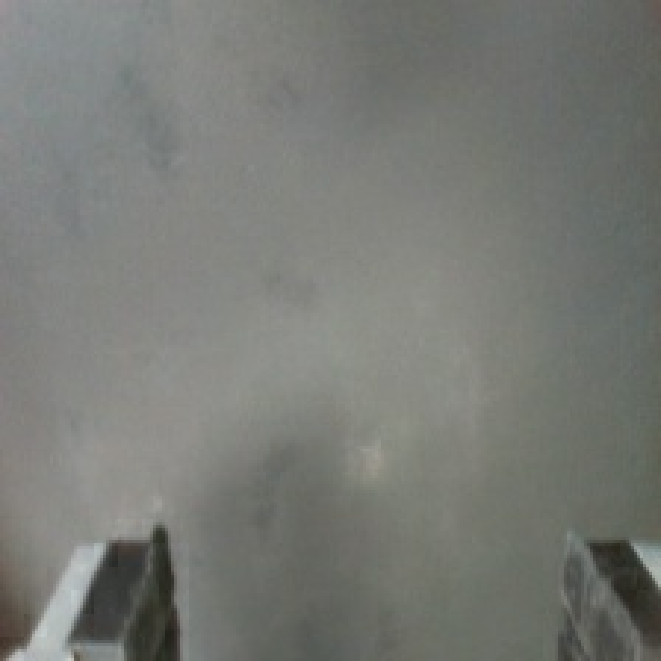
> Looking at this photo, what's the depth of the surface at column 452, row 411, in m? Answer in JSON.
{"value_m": 0.144}
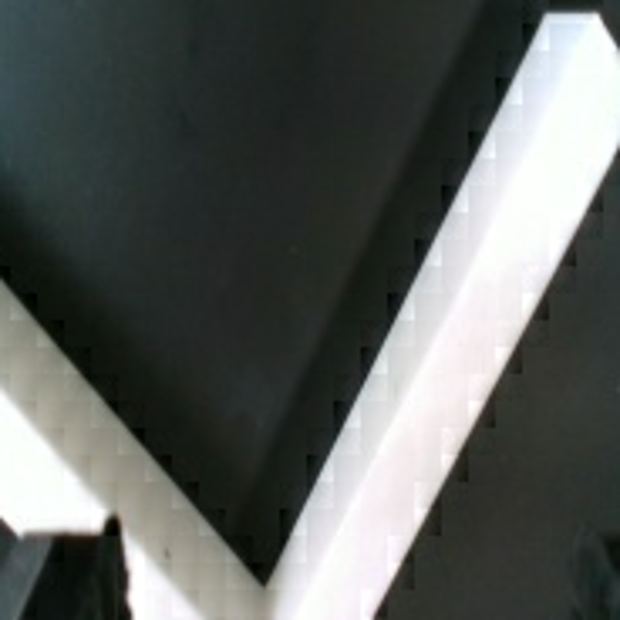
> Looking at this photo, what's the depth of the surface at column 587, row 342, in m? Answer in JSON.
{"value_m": 0.193}
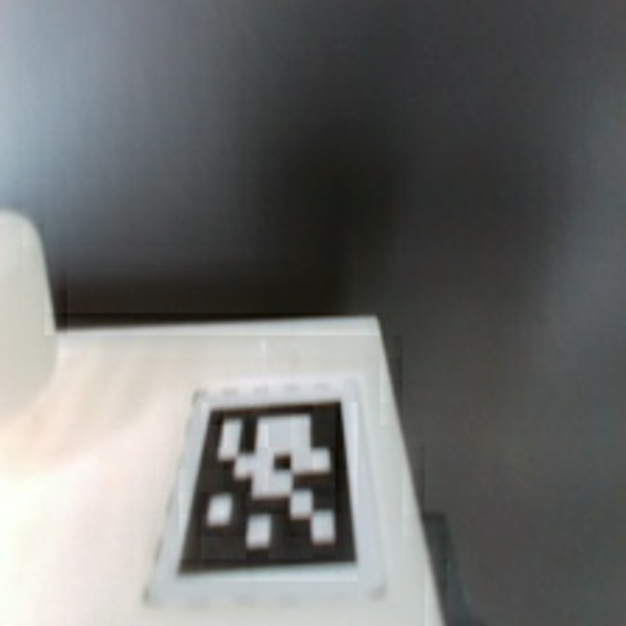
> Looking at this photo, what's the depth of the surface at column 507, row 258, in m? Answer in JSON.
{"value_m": 0.104}
